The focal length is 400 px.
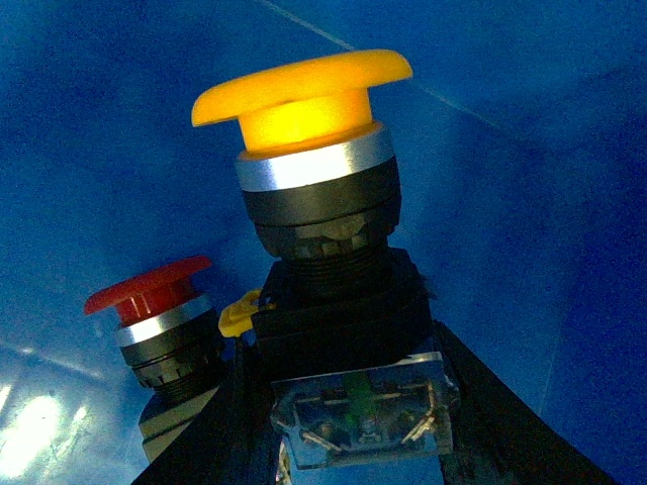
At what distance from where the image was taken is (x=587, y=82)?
14.6 cm

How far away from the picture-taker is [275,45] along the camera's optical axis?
0.167 meters

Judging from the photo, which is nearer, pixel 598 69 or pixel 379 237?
pixel 379 237

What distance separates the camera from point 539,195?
0.191 meters

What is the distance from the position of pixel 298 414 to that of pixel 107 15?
158 mm

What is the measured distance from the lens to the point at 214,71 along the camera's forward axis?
159 mm

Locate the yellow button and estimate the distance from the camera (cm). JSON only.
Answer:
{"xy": [313, 201], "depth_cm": 6.9}

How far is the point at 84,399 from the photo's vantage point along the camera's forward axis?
13.6 centimetres

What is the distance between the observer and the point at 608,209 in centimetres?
18.7

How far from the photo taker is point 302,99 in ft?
0.214

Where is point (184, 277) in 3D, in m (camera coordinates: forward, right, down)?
(0.125, -0.043, 0.009)

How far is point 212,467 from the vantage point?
0.199 ft

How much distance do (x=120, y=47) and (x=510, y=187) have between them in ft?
0.573

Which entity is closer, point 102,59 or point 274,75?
point 274,75

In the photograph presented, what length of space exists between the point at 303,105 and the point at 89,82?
0.118 metres

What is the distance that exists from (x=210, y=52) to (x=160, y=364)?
0.119m

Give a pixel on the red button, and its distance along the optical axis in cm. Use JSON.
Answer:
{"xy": [156, 313], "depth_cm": 11.9}

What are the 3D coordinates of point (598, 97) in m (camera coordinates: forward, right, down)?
(0.151, 0.104, -0.057)
